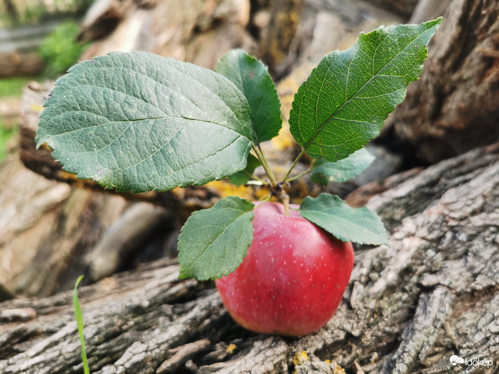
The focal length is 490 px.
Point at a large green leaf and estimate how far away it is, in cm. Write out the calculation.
Location: (146, 124)
Endpoints: (41, 115), (250, 130)
Apparent span = √((250 - 41)² + (130 - 115)²) = 210 px
Physical span ≈ 9.3 cm
Distance from the camera = focal length · physical span / apparent span = 490 · 9.3 / 210 = 21.7 cm
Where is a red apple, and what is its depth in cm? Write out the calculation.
Location: (287, 275)
Endpoints: (248, 328), (321, 228)
Apparent span = √((321 - 248)² + (328 - 228)²) = 124 px
Physical span ≈ 6.4 cm
Distance from the camera = focal length · physical span / apparent span = 490 · 6.4 / 124 = 25.3 cm
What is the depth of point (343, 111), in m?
0.234
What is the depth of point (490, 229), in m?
0.303
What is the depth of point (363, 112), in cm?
23.1
